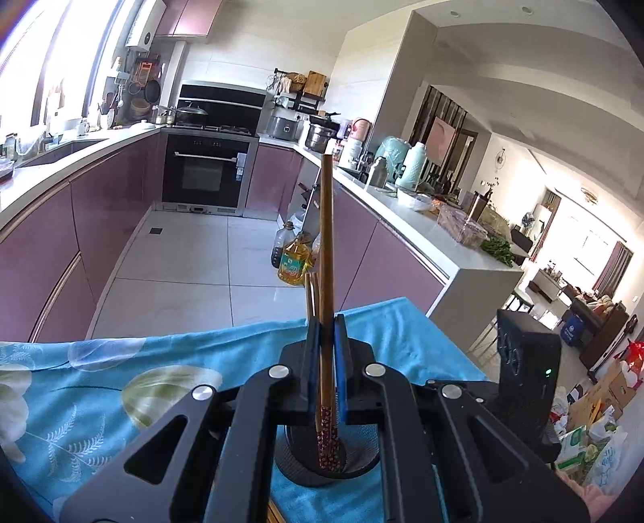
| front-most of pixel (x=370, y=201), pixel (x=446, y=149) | pixel (x=370, y=201) |
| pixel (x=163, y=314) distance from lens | 43.7 inches |
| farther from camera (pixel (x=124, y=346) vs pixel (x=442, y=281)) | pixel (x=442, y=281) |
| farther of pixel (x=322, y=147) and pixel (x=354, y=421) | pixel (x=322, y=147) |
